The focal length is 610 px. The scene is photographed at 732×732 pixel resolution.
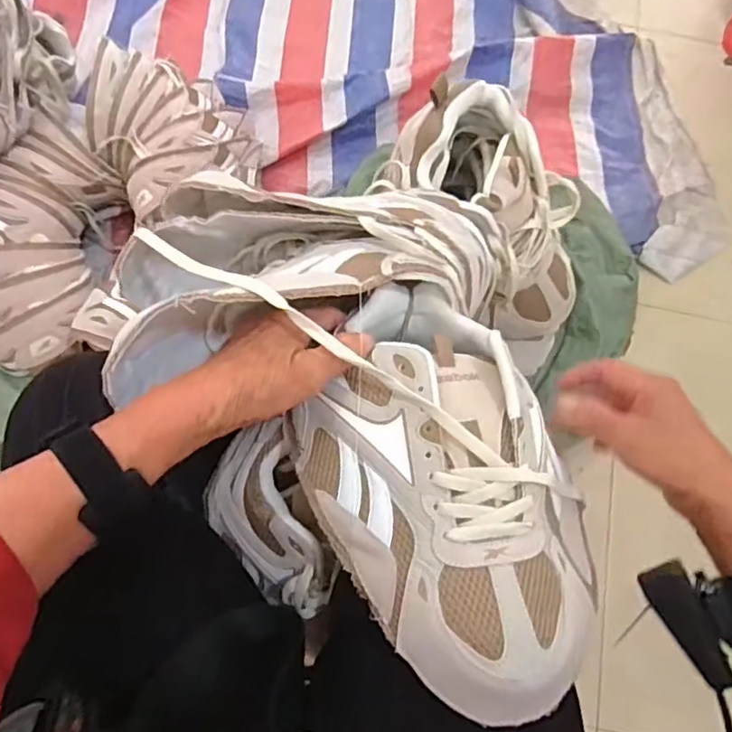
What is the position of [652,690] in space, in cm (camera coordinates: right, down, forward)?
(34.7, 39.4, 73.4)

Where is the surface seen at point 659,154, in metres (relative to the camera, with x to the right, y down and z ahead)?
(0.511, -0.369, 1.067)

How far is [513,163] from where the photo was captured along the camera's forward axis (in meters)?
0.509

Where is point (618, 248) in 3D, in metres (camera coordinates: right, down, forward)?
(0.391, -0.182, 0.946)

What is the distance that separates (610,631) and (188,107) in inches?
35.30

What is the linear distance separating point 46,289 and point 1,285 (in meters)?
0.054

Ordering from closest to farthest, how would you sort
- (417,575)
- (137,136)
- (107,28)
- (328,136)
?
(417,575) < (137,136) < (328,136) < (107,28)

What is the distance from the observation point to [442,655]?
335 millimetres

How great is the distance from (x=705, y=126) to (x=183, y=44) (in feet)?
3.410

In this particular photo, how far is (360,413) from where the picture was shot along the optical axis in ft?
1.241

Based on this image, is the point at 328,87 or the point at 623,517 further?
the point at 328,87

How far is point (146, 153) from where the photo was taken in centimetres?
82.7

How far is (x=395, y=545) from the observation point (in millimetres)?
360

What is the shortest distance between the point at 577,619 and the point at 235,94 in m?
0.949

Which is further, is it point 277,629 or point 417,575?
point 277,629

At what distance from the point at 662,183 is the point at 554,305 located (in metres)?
0.557

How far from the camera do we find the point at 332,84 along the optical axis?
41.64 inches

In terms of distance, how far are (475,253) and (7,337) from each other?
25.87 inches

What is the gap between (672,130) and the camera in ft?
3.611

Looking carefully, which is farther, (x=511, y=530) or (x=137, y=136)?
(x=137, y=136)

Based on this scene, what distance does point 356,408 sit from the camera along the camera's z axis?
0.380 m

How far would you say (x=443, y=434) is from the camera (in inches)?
14.33

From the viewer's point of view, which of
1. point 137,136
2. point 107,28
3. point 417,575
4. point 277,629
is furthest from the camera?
point 107,28
